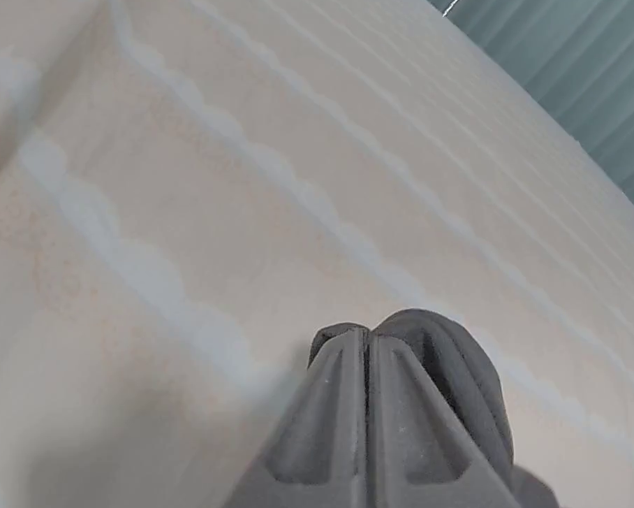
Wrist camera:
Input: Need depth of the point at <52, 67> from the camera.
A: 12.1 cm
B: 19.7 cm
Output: A: 12.1 cm
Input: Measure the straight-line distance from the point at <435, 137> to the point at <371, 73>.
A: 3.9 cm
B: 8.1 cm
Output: B: 8.1 cm
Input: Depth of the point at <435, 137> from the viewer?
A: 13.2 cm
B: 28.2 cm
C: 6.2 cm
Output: B: 28.2 cm
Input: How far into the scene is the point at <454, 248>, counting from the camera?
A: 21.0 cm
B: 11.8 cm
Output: A: 21.0 cm
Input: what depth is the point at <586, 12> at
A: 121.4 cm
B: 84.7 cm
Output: B: 84.7 cm
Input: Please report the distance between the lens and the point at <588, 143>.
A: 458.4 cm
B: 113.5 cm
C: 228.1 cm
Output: B: 113.5 cm
